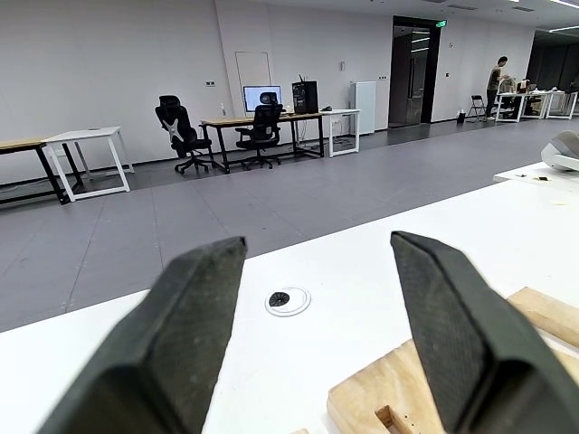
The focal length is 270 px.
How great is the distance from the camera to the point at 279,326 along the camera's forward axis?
33.8cm

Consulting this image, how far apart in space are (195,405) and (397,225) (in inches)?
21.64

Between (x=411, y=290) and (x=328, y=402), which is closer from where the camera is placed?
(x=411, y=290)

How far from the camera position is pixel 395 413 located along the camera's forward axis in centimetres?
21.6

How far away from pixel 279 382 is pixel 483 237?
1.452 ft

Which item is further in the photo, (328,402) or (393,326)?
(393,326)

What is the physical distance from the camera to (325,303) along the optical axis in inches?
14.59

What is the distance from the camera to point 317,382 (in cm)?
27.1

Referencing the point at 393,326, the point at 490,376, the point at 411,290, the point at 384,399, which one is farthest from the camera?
the point at 393,326

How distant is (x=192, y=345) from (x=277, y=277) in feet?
1.194

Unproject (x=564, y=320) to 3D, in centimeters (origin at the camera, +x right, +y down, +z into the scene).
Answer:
(27.2, 9.1, 27.8)

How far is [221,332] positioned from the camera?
7.7 centimetres

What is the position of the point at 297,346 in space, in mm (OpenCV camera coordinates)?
(-2, 130, 311)

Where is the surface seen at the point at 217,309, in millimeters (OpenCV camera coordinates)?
(-22, 21, 75)

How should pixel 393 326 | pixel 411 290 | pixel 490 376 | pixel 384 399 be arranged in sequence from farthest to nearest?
pixel 393 326 > pixel 384 399 > pixel 411 290 > pixel 490 376

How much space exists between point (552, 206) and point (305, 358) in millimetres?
662

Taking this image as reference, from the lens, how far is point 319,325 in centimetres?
33.7

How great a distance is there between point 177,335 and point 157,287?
1.2 centimetres

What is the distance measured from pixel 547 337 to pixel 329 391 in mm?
233

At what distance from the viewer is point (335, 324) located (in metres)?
0.338

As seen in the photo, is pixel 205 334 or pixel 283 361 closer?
pixel 205 334

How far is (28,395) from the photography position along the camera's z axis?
271mm

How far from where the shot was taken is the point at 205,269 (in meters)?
0.070
